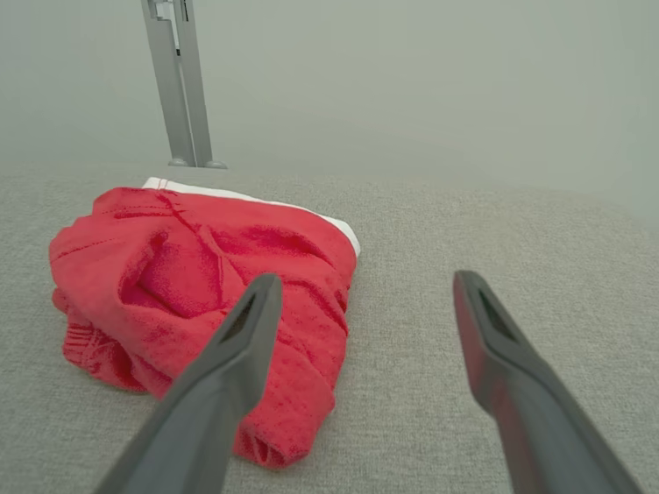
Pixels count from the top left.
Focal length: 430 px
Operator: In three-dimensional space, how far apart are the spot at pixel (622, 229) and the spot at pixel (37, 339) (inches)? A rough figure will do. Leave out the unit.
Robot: 18
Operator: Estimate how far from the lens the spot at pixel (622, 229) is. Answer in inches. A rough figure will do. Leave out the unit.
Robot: 15
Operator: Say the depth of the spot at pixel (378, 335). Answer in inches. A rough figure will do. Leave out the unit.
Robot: 10
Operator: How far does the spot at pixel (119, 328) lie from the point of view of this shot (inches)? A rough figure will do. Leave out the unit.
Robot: 7
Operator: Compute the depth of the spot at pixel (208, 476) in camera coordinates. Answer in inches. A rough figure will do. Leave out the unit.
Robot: 3
